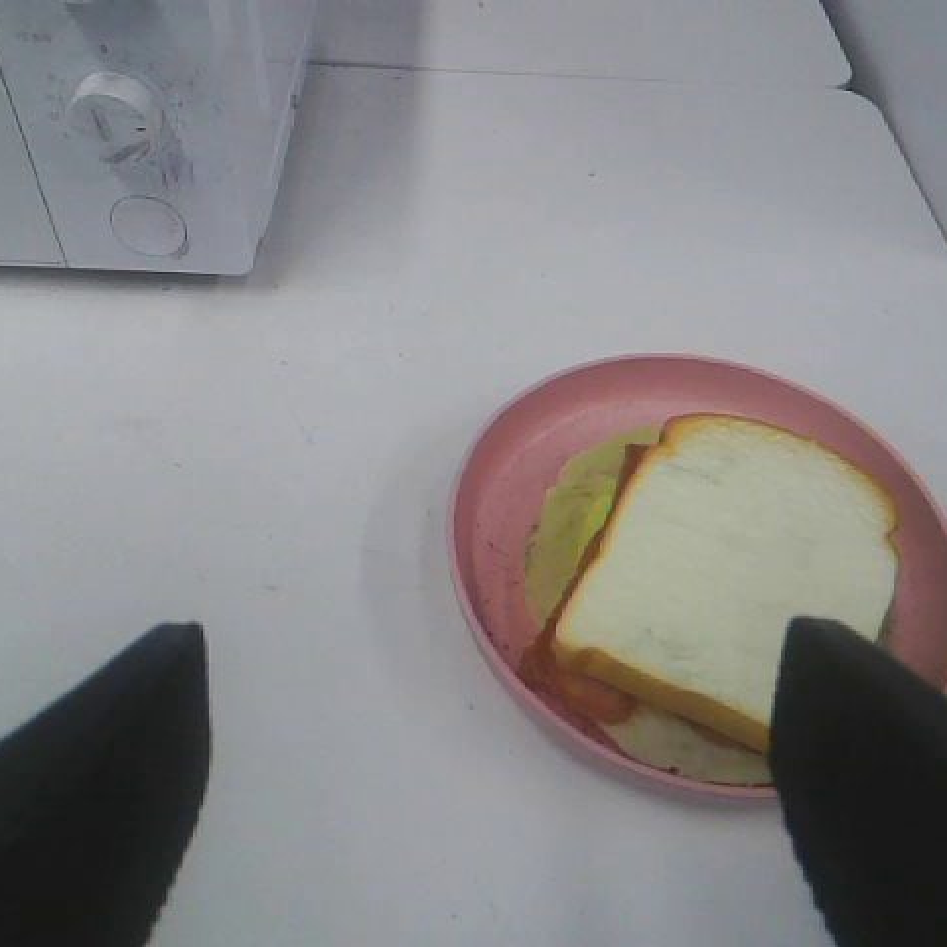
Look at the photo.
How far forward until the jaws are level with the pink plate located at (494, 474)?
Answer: 295 mm
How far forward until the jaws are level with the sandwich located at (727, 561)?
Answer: 226 mm
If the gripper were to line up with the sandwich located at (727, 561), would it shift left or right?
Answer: right
